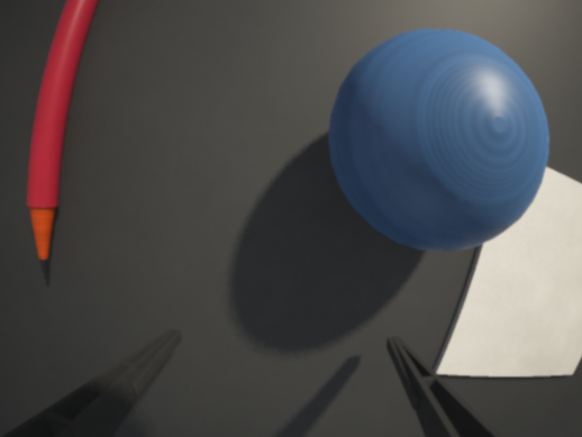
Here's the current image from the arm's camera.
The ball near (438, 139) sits 0.048 m from the camera.
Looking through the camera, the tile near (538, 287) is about 0.100 m away.
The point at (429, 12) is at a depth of 0.093 m.
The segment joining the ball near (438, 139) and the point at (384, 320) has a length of 0.080 m.
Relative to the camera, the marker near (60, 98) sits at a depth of 0.096 m.
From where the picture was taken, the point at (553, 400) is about 0.110 m away.
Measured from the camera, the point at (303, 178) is 0.104 m away.
